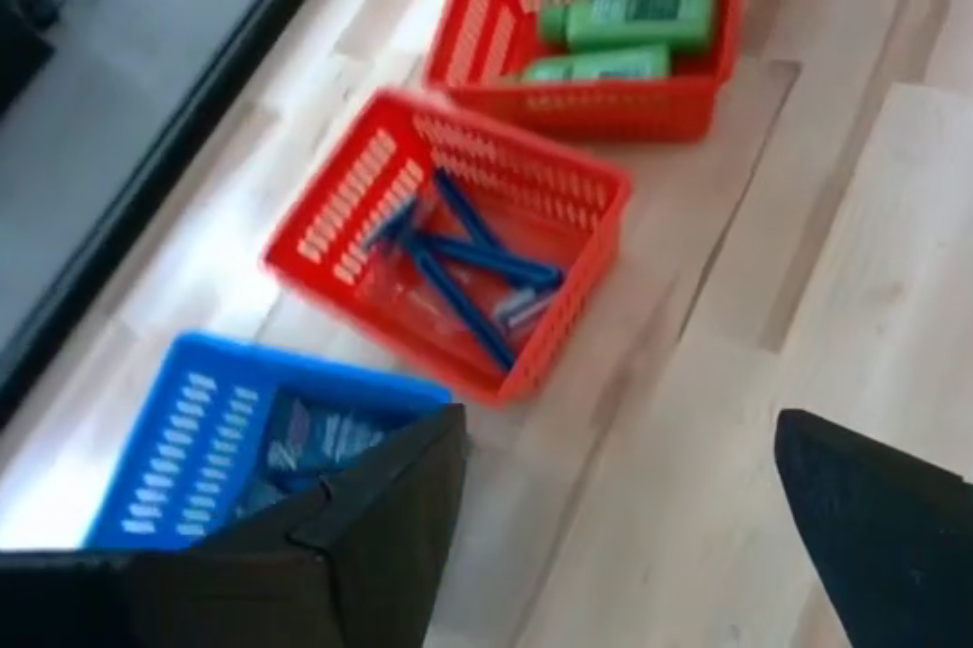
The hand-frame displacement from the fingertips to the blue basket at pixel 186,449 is 8 inches to the left, 4 inches down and 6 inches forward.
